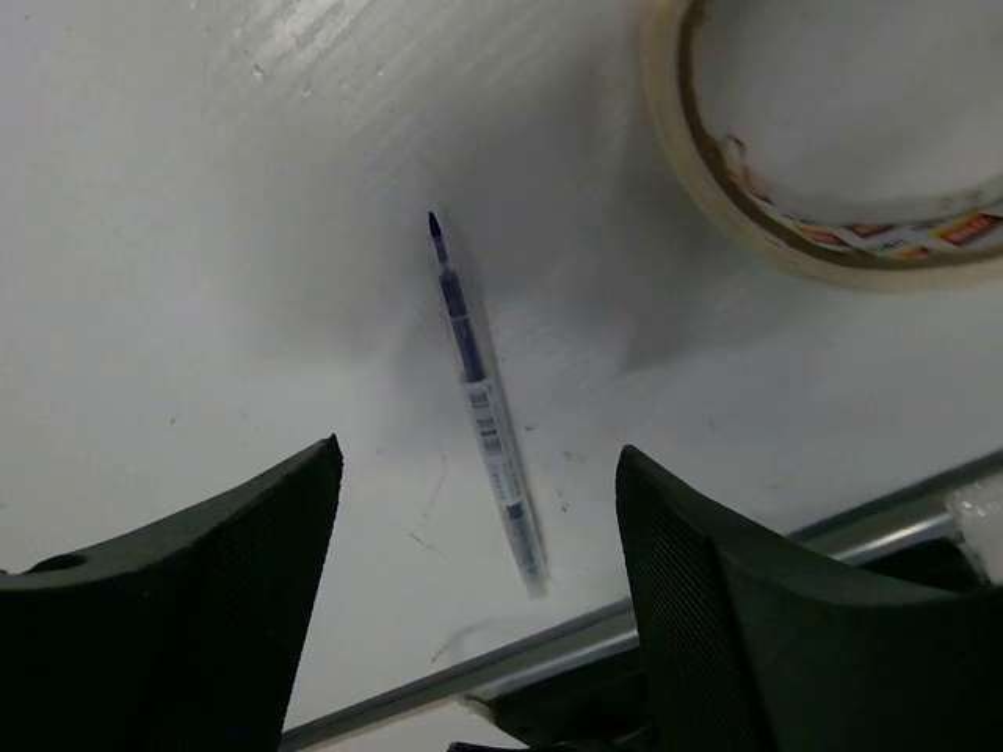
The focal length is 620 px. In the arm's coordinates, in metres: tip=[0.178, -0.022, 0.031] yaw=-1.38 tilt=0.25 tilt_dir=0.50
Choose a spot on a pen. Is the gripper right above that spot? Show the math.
Pen: pixel (486, 403)
Spot straight below the gripper: (488, 378)
Error right in the image ≈ 0.000 m
Error up in the image ≈ -0.009 m
Image right, in the arm's axes = (cos(yaw), sin(yaw)) = (cos(-1.38), sin(-1.38)) = (0.190, -0.982)
Image up, in the arm's axes = (-sin(yaw), cos(yaw)) = (0.982, 0.190)
Move = error right × image right + error up × image up = 0.000 × (0.190, -0.982) + (-0.009) × (0.982, 0.190) = (-0.009, -0.002) m
Goal = tip + move = (0.178, -0.022) + (-0.009, -0.002) = (0.169, -0.024) m
Length of the move = √((-0.009)² + (-0.002)²) = 0.009 m
Lined up (within 0.02 m)? 0.009 < 0.02, so yes
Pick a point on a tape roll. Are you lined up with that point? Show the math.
Tape roll: pixel (886, 243)
Spot straight below the gripper: (488, 378)
Error right in the image ≈ 0.090 m
Error up in the image ≈ 0.048 m
Image right, in the arm's axes = (cos(yaw), sin(yaw)) = (cos(-1.38), sin(-1.38)) = (0.190, -0.982)
Image up, in the arm's axes = (-sin(yaw), cos(yaw)) = (0.982, 0.190)
Move = error right × image right + error up × image up = 0.090 × (0.190, -0.982) + 0.048 × (0.982, 0.190) = (0.064, -0.079) m
Goal = tip + move = (0.178, -0.022) + (0.064, -0.079) = (0.242, -0.101) m
Length of the move = √(0.064² + (-0.079)²) = 0.102 m
Lined up (within 0.02 m)? 0.102 ≥ 0.02, so no
